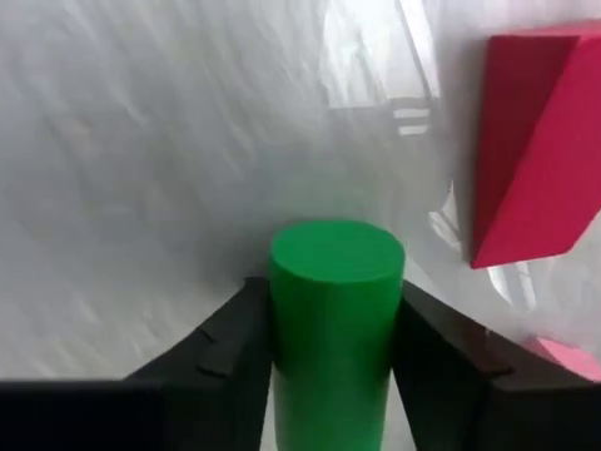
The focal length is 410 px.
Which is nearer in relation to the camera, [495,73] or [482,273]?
[495,73]

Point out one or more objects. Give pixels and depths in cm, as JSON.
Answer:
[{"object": "red block", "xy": [556, 139], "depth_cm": 8.1}, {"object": "green cylinder", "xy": [337, 327], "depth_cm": 8.2}]

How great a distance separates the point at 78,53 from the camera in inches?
3.04

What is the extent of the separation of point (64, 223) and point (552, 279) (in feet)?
0.426

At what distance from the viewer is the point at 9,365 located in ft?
0.347

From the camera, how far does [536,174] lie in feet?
0.288

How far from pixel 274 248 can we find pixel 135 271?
0.037 m

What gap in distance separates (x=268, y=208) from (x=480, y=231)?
0.175ft

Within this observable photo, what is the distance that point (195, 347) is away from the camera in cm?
6.7

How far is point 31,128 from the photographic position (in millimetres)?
82

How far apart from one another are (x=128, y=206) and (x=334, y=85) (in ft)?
0.174

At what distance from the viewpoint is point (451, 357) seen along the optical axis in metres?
0.070

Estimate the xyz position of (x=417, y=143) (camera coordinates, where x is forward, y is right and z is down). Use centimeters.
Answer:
(9.4, 2.7, -1.9)

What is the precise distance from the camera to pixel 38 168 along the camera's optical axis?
0.085 metres

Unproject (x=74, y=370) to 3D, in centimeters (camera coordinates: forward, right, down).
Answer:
(10.9, -6.2, 3.9)

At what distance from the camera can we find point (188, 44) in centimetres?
7.9
